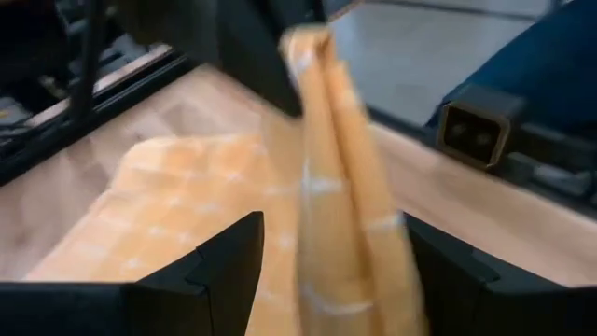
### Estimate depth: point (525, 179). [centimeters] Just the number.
21.5

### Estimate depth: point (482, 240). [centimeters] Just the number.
20.4

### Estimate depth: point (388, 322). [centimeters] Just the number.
7.5

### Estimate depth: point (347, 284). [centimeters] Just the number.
7.9

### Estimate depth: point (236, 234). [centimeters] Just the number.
8.0

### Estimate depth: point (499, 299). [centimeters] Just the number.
5.4

